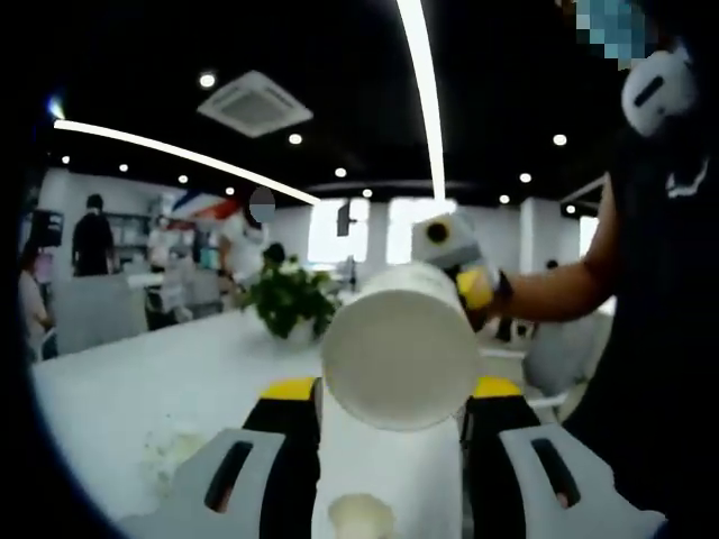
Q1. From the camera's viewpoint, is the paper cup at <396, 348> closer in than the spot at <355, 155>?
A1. Yes.

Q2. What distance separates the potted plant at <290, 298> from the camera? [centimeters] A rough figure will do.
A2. The potted plant at <290, 298> sits about 72 centimeters away.

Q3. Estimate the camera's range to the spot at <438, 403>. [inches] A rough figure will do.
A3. 3 inches, roughly.

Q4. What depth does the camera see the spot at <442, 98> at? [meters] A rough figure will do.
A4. Approximately 2.01 meters.

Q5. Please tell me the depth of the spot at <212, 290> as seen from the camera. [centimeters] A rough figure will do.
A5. Roughly 238 centimeters.

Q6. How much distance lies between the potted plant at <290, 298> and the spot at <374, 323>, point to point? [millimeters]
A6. The distance is about 716 millimeters.

